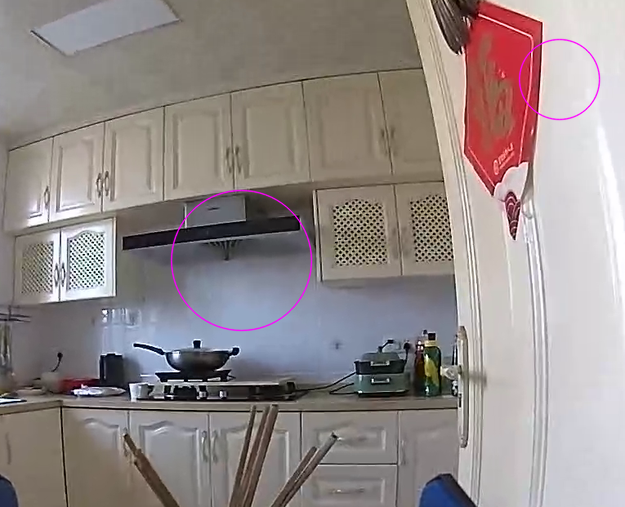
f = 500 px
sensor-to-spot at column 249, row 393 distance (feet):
7.1
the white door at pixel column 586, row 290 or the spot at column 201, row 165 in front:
white door at pixel column 586, row 290
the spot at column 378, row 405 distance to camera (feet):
6.2
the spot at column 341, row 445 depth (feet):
6.2
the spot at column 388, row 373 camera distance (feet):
6.7
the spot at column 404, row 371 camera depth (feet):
6.8
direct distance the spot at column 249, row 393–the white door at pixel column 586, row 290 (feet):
6.1
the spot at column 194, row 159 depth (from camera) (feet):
7.8
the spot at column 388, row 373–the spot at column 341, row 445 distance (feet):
1.2
